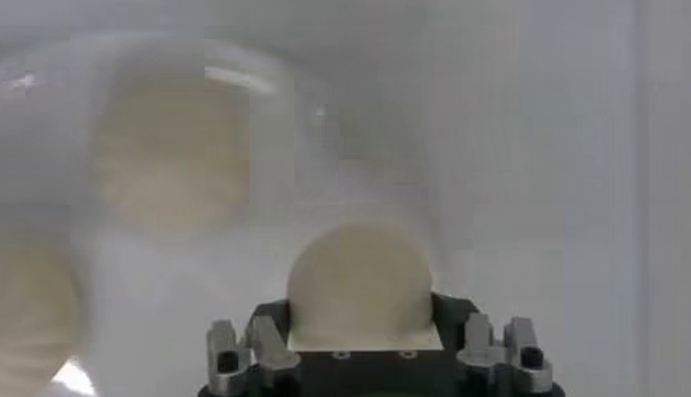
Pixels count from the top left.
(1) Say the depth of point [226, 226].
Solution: 269 millimeters
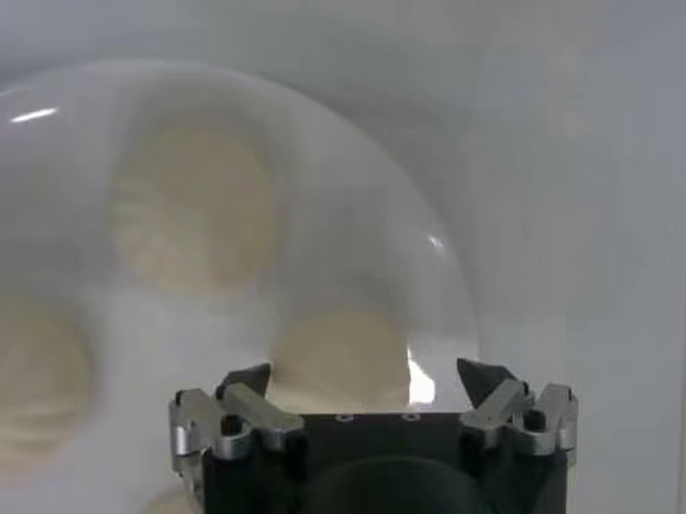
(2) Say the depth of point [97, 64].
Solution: 219 millimeters
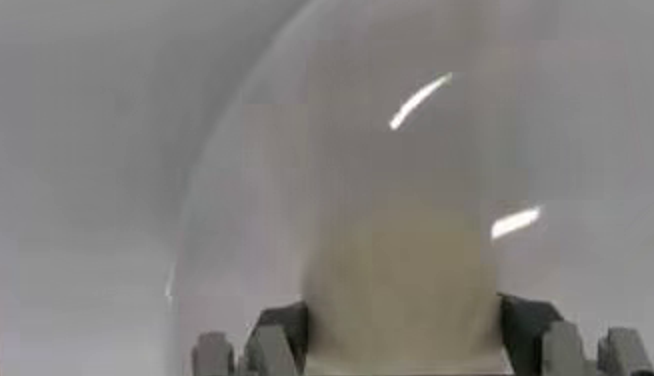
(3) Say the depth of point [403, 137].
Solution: 239 millimeters
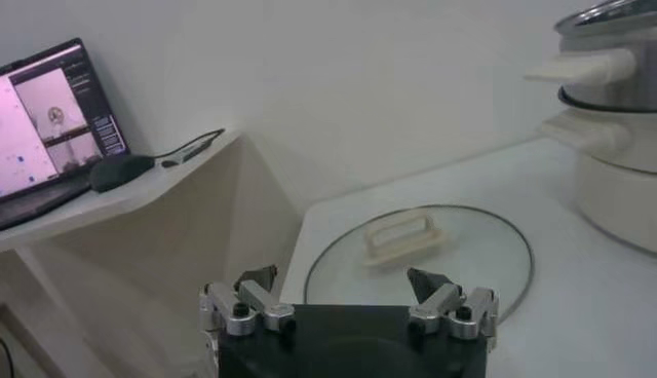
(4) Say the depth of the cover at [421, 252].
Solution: 446 millimeters
